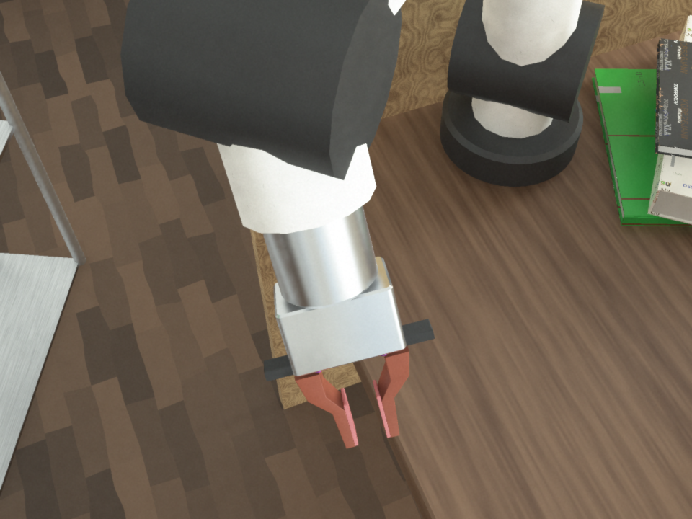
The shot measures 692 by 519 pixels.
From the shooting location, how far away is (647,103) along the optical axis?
0.718 m

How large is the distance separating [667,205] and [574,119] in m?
0.100

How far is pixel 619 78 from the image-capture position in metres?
0.736

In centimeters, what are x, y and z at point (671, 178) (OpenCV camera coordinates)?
(24.3, -6.0, 63.2)

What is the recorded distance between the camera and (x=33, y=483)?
3.836 feet

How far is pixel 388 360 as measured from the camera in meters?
0.435

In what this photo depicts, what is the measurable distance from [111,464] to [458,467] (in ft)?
2.517

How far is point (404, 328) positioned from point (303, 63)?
16.9cm

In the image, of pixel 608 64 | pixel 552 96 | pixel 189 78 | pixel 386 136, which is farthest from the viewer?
pixel 608 64

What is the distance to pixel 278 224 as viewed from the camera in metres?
0.375

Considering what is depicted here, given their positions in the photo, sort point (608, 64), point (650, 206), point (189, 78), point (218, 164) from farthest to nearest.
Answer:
point (218, 164)
point (608, 64)
point (650, 206)
point (189, 78)

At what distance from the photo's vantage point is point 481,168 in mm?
670

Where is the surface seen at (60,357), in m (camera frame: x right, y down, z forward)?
(-0.432, 0.148, 1.283)

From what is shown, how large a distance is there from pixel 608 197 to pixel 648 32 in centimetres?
28.8

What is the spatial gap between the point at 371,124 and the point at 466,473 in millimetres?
261

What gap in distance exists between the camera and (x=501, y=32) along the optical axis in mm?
576

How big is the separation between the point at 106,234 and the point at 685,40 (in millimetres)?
989

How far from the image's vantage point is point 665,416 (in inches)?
22.25

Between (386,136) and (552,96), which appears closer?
(552,96)

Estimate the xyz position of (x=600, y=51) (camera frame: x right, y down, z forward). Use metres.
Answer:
(0.259, -0.212, 0.865)

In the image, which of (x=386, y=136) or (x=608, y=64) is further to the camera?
(x=608, y=64)

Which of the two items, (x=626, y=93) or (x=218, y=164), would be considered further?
(x=218, y=164)

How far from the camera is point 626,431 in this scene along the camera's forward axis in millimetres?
559
